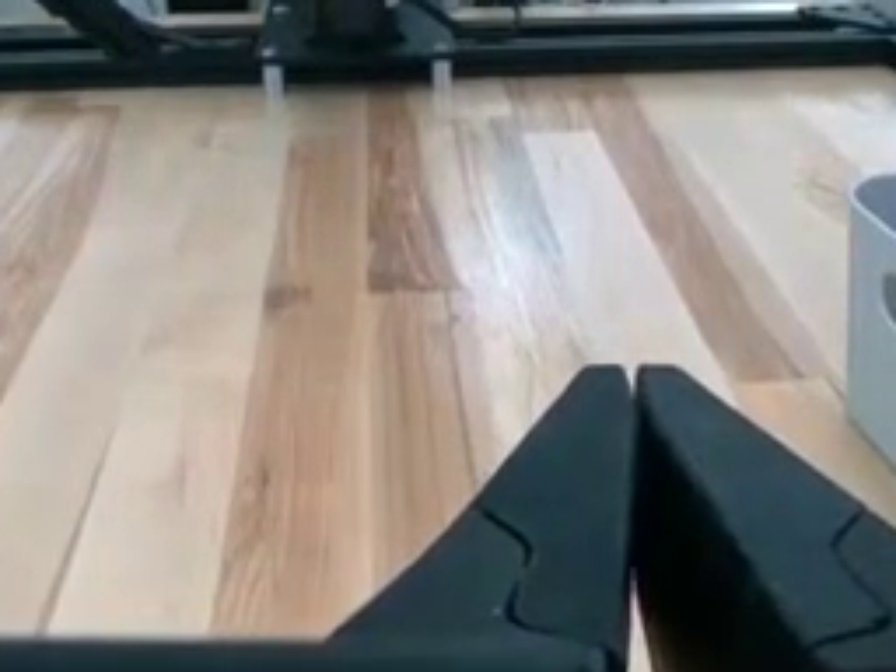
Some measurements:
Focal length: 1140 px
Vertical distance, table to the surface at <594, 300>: 0.0 cm.
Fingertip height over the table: 17.2 cm.
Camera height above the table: 23.6 cm.
